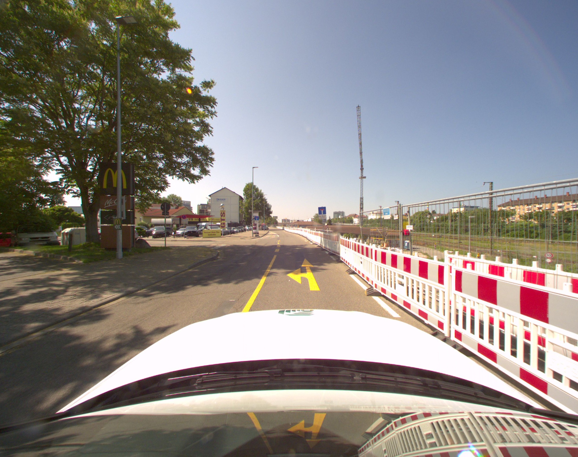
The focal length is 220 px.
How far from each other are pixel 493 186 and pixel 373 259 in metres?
54.1

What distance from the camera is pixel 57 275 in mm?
6446

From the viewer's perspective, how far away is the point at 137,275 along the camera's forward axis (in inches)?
265

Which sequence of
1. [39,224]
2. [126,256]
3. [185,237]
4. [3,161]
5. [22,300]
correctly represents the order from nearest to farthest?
[22,300] < [126,256] < [3,161] < [39,224] < [185,237]

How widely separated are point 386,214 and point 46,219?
2359cm

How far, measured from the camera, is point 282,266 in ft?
27.7

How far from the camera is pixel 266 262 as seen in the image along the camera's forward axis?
9.29 m

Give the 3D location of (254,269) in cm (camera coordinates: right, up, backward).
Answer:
(-139, -154, -792)

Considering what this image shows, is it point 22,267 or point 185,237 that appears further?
point 185,237

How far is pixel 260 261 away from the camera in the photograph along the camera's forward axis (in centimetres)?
971

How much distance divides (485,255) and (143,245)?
179 ft

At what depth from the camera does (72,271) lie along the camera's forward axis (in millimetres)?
7137

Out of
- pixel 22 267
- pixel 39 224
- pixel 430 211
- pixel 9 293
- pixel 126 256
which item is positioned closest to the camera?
pixel 430 211

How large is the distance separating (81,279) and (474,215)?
2824 centimetres

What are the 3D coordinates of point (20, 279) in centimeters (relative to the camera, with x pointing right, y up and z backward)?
(-748, -141, -593)

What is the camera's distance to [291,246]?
1650 cm

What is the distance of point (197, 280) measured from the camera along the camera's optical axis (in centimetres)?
664

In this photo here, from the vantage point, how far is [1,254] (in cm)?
1073

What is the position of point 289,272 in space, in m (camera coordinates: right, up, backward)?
(-0.12, -1.51, -7.35)

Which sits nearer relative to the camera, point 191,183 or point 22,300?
point 22,300

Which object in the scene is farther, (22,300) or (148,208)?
(148,208)

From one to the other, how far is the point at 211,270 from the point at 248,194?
71988 millimetres

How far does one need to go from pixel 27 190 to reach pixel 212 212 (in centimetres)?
6297
